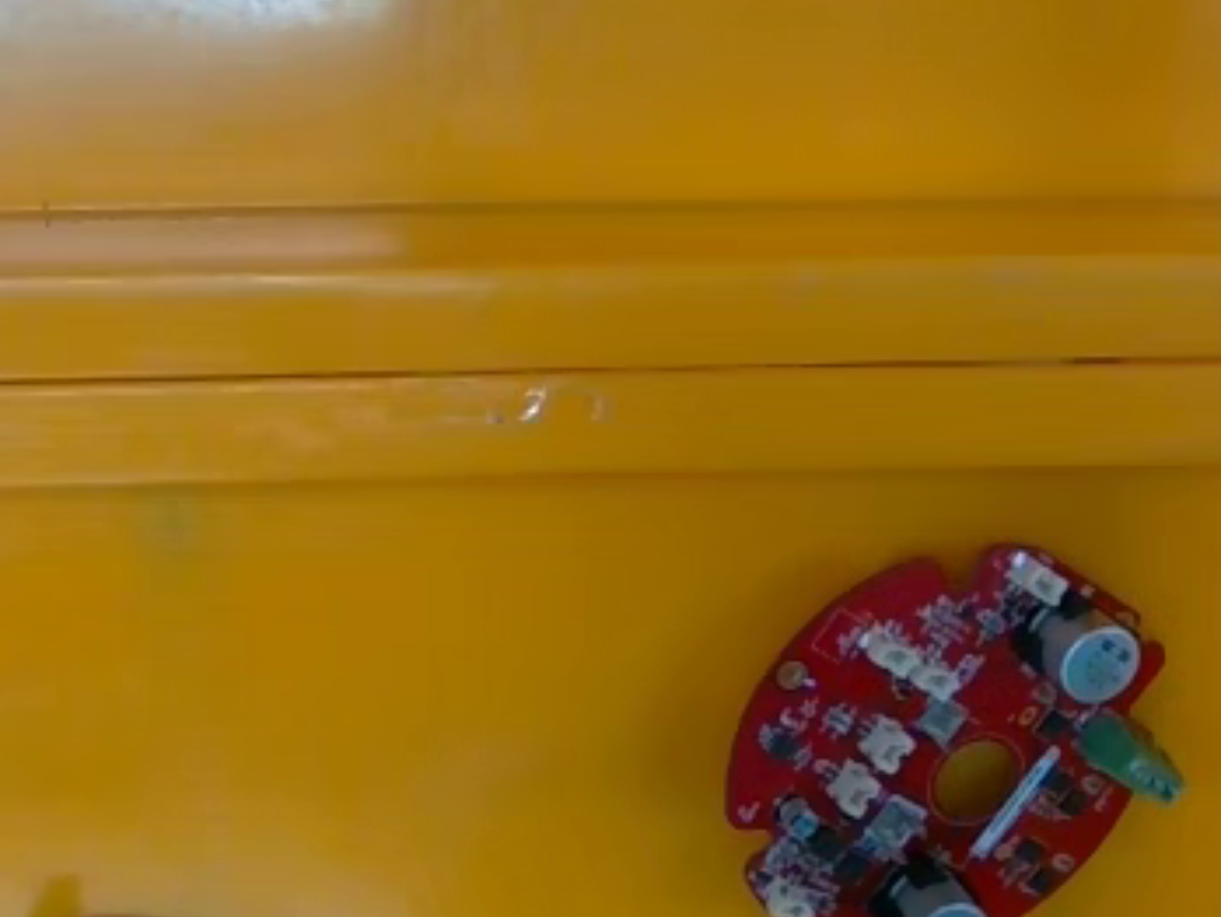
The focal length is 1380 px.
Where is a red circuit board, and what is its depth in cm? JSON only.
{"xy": [848, 768], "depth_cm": 27.1}
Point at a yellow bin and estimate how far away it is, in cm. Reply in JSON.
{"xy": [379, 418], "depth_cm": 19.7}
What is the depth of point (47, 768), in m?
0.28
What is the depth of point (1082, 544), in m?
0.27
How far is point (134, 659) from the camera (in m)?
0.27
